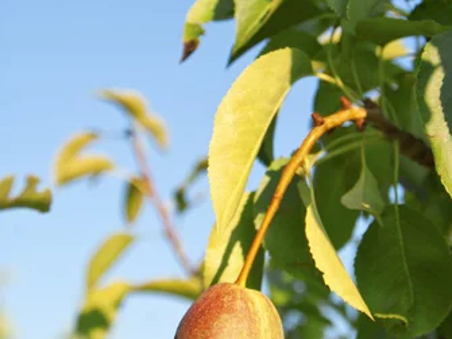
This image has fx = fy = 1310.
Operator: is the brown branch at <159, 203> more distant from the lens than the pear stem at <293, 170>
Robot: Yep.
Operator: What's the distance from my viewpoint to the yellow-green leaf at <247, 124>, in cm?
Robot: Around 45.7 cm.
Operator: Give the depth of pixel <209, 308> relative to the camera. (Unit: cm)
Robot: Its depth is about 40.2 cm.
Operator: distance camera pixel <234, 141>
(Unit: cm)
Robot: Estimated at 45.0 cm.
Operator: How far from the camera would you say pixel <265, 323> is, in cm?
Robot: 40.4 cm.
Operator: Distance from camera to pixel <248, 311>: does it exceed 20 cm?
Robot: Yep.
